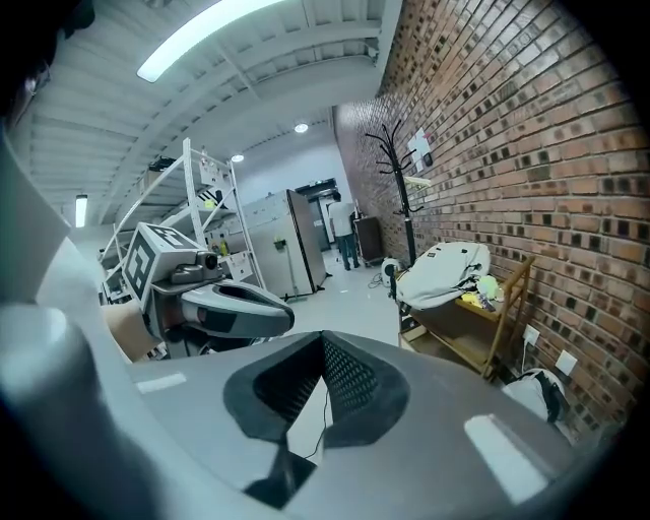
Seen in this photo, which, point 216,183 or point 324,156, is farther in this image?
point 324,156

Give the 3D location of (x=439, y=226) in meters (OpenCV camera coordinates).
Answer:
(0.970, -0.258, 1.114)

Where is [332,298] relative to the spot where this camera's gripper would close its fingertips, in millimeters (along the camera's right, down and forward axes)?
(126, 577, 2211)

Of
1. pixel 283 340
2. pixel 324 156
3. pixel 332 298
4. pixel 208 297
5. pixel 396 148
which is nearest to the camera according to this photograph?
pixel 283 340

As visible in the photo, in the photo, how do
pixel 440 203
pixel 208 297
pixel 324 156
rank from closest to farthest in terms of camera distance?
pixel 208 297 < pixel 440 203 < pixel 324 156

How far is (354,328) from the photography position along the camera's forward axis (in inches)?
58.74

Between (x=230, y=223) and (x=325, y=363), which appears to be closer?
(x=325, y=363)

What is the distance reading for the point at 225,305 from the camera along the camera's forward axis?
113mm

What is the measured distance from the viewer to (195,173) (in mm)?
959

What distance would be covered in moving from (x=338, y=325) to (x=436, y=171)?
1.716m

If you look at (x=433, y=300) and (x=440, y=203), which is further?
(x=440, y=203)

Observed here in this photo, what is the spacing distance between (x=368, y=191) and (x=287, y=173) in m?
3.625

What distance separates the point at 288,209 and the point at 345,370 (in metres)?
2.480

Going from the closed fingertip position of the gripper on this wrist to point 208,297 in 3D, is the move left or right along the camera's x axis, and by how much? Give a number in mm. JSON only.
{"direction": "left", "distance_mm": 97}

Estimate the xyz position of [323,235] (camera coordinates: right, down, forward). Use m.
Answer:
(-0.054, -0.852, 5.820)

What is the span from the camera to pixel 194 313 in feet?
0.346

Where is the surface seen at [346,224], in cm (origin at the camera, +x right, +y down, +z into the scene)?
(49.4, -72.9, 338.5)

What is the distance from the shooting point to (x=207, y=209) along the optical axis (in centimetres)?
99.2

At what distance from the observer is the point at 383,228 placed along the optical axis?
285.9 centimetres

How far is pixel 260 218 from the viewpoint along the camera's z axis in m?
2.460

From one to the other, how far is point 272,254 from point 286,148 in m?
5.003

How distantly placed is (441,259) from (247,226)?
2776mm

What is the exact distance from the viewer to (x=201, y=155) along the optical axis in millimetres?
927

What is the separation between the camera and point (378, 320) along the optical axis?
1.516 m

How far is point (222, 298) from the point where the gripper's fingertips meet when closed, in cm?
8.8

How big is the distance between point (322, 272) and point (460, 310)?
262.6 cm

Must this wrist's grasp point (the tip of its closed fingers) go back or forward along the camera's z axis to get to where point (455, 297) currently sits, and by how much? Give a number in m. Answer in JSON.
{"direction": "forward", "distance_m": 0.373}
